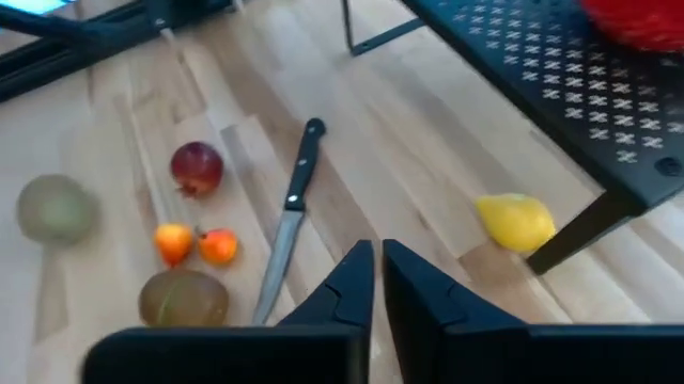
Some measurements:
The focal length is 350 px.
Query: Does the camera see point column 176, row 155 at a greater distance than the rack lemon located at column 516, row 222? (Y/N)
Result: Y
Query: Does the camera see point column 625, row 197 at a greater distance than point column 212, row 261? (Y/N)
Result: N
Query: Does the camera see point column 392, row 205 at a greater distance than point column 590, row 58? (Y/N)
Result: Y
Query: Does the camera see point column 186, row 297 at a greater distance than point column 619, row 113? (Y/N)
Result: Y
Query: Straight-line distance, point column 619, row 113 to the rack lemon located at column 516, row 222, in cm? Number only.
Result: 10.9
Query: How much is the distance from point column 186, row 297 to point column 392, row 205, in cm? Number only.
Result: 18.4
